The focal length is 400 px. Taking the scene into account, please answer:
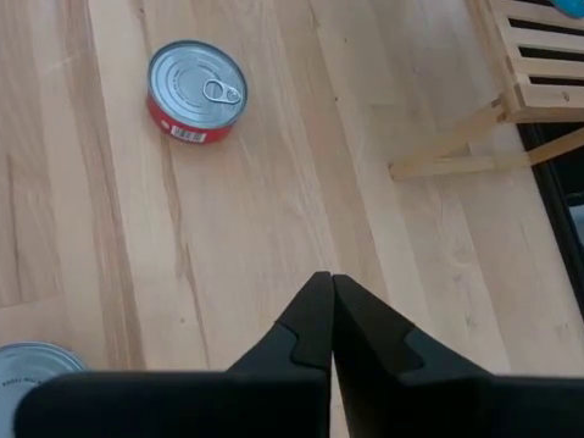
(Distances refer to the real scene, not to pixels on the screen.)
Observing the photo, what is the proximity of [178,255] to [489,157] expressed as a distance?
41.1 centimetres

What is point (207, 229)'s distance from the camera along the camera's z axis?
1.132ft

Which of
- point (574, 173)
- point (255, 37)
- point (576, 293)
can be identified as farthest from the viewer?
point (574, 173)

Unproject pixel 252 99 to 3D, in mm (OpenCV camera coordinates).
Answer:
(-39, -120, 398)

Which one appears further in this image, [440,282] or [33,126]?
[440,282]

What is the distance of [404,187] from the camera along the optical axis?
447 millimetres

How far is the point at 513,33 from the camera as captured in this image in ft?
1.025

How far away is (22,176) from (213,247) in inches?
6.05

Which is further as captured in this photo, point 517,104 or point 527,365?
point 527,365

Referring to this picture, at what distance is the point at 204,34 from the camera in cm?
39.4

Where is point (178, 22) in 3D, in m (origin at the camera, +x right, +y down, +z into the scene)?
(-0.111, -0.192, 0.386)

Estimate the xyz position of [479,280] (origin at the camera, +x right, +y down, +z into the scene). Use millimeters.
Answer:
(221, 72, 458)

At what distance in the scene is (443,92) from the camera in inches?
20.33

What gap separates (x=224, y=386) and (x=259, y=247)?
1.071 feet

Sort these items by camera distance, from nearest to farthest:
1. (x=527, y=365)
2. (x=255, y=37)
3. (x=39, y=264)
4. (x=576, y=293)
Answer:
(x=39, y=264) → (x=255, y=37) → (x=527, y=365) → (x=576, y=293)

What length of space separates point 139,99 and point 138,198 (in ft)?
0.301

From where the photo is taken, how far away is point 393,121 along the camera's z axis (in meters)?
0.467

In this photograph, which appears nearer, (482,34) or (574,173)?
(482,34)

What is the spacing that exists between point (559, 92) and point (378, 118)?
184mm

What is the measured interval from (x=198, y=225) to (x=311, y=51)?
0.794 ft

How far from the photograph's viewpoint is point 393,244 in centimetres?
42.1

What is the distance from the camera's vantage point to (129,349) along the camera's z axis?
0.298m

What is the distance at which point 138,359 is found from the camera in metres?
0.298
